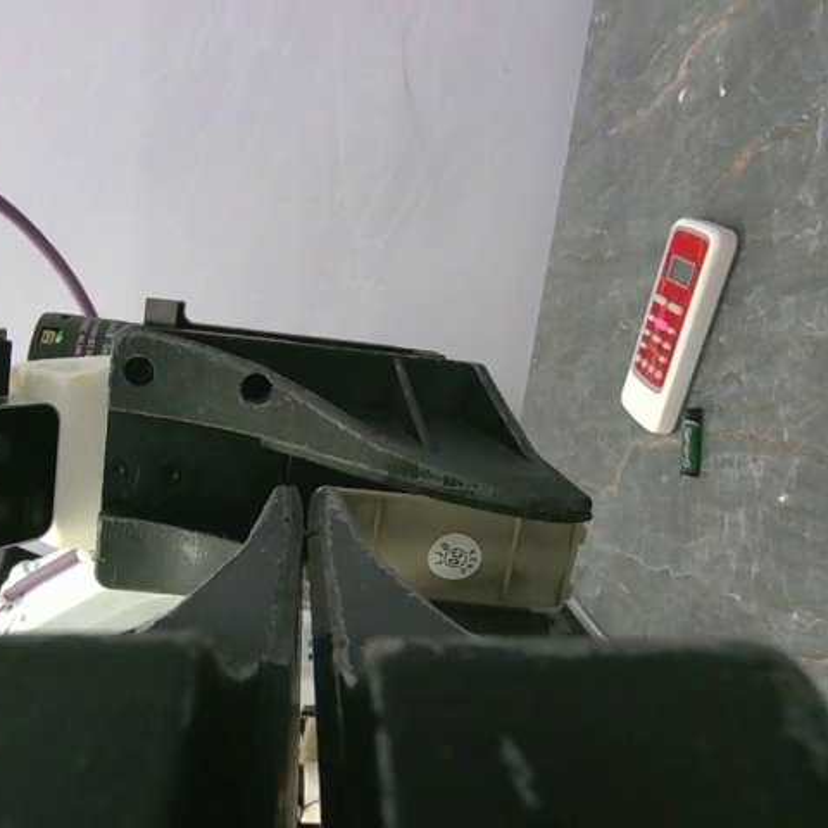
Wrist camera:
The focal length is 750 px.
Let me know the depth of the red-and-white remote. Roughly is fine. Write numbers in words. seventeen inches
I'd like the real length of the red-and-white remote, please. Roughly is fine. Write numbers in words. five inches
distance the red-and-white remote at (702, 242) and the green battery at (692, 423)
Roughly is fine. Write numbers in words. four inches
